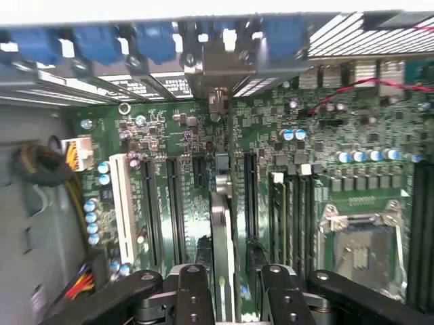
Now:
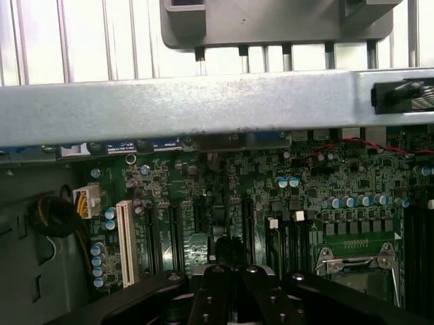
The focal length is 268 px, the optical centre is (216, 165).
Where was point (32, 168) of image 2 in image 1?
[13, 110]
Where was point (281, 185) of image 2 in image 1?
[286, 138]
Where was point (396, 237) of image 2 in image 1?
[403, 195]
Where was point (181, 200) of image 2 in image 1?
[179, 153]
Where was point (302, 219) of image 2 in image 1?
[308, 172]
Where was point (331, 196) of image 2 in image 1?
[339, 150]
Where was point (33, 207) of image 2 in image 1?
[17, 153]
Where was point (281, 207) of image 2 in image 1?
[285, 162]
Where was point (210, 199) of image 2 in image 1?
[211, 152]
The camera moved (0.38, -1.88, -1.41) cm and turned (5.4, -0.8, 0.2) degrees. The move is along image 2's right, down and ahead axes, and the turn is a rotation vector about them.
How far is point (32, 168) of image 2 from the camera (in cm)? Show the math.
Match in image 1: (13, 110)
Lens distortion: small
Corrected for the turn = (13, 110) rotated by (-5.4, 0.8, -0.2) degrees = (22, 137)
Disparity in y = 137 - 168 = -31 px
Pixels from centre = 137 - 165 = -28 px
Depth = (focal length · move down - pixels from centre · move ahead) / disparity = (268 · (-1.88) - (-28) · (-1.41)) / (-31) = (-503.84 - 39.48) / (-31) = -543.32 / (-31) = 17.5 cm
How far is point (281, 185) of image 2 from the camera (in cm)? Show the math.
Match in image 1: (286, 138)
Lens distortion: small
Corrected for the turn = (286, 138) rotated by (-5.4, 0.8, -0.2) degrees = (290, 163)
Disparity in y = 163 - 185 = -22 px
Pixels from centre = 163 - 165 = -2 px
Depth = (focal length · move down - pixels from centre · move ahead) / disparity = (268 · (-1.88) - (-2) · (-1.41)) / (-22) = (-503.84 - 2.82) / (-22) = -506.66 / (-22) = 23.0 cm
